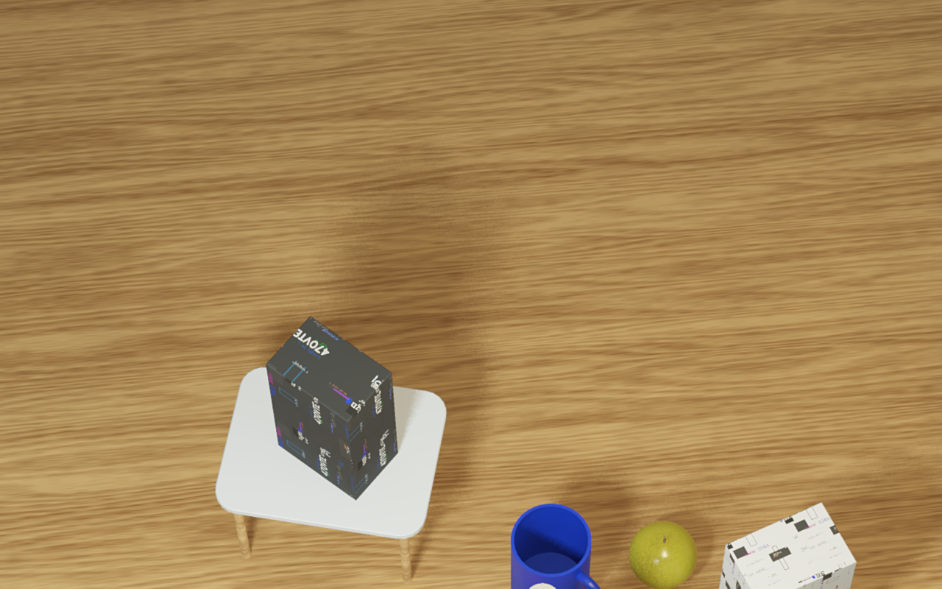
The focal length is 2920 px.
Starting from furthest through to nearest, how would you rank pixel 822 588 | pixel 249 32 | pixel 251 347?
pixel 249 32
pixel 251 347
pixel 822 588

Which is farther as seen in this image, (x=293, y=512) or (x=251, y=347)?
(x=251, y=347)

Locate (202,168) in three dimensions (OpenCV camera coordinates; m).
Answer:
(-0.278, -0.130, 3.027)

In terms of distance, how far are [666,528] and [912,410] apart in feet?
0.983

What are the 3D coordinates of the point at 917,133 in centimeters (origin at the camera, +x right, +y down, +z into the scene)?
(46.5, -16.7, 303.7)

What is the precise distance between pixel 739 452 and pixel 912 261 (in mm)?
284

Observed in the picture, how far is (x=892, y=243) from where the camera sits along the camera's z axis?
297.2 cm

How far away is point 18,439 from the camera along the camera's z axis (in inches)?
113.15

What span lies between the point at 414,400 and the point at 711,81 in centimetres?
55.5

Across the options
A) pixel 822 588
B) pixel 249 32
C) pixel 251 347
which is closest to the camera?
pixel 822 588

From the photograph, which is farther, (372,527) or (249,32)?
(249,32)

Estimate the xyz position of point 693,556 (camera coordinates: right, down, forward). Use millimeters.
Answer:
(210, 247, 2755)

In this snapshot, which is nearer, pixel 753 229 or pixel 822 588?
pixel 822 588

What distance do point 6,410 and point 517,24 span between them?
2.251ft

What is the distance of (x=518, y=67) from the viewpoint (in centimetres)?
308.5

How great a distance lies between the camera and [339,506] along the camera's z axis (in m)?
2.688

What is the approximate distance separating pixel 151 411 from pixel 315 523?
0.286 metres

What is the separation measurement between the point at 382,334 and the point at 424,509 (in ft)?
0.958

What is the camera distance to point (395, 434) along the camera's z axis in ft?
8.785

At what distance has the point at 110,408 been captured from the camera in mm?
2890

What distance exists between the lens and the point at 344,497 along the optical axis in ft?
8.834

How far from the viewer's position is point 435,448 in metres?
2.716

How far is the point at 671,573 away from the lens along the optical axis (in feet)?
8.999
